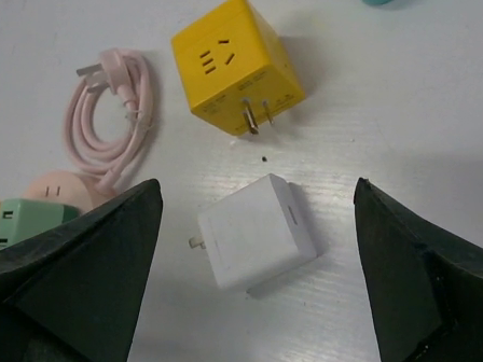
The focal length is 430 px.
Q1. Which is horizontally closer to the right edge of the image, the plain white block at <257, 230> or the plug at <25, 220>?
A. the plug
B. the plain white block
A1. B.

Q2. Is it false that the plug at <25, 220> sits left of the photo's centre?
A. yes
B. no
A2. B.

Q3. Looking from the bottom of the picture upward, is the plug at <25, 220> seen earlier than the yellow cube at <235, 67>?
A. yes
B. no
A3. A.

